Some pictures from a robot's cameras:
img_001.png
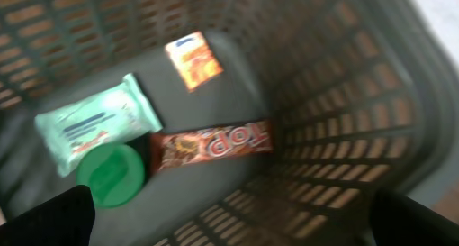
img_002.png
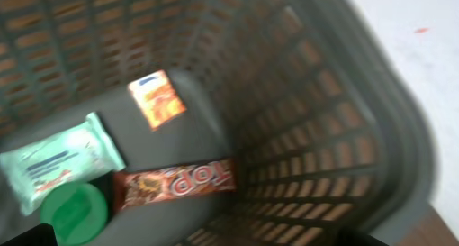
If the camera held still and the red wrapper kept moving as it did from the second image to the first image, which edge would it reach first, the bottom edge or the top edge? the top edge
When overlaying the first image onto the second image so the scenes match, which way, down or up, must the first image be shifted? down
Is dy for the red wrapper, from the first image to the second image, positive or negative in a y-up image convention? negative
